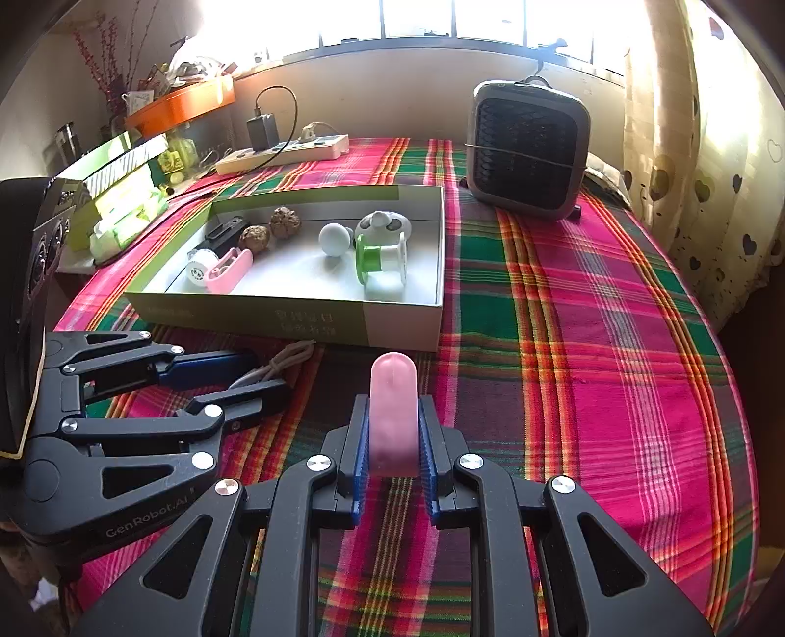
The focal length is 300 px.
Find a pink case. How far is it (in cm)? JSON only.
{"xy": [393, 436], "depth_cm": 10.0}
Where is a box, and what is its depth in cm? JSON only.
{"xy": [298, 275], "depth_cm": 21.6}
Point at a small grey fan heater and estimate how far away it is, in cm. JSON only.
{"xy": [527, 144], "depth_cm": 21.1}
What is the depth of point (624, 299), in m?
0.18
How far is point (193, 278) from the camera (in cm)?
20.8
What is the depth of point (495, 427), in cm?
13.4
